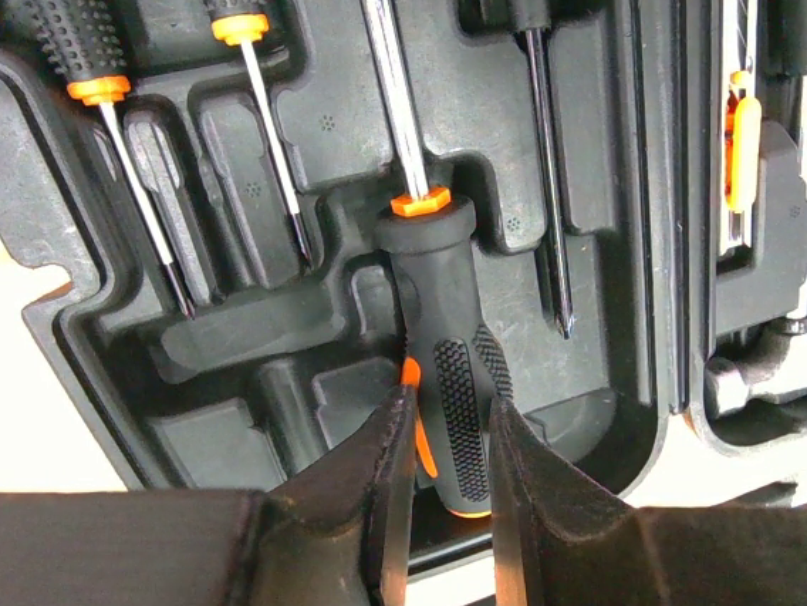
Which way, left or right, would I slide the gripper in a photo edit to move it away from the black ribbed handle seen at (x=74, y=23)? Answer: right
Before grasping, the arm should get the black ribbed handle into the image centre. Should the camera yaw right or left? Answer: left
